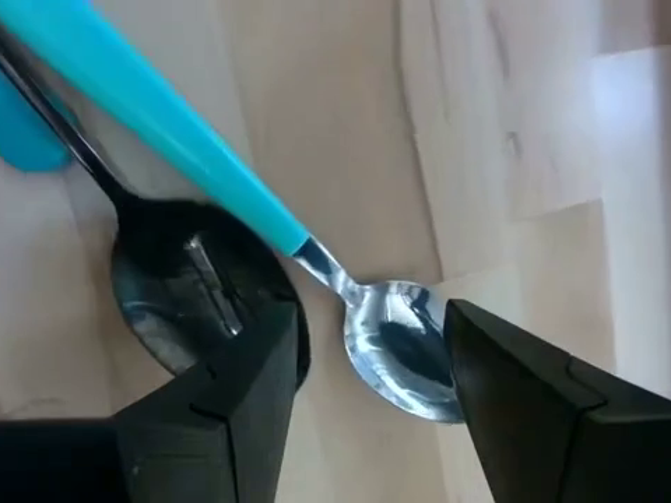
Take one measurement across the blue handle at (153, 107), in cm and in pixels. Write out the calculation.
True size ≈ 1.5 cm
Edge pixels: (134, 130), (171, 86)
Size in pixels = √((171 - 134)² + (130 - 86)²) = 57 px
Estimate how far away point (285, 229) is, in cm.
13.5
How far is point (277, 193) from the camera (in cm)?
14.4
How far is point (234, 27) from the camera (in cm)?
13.4
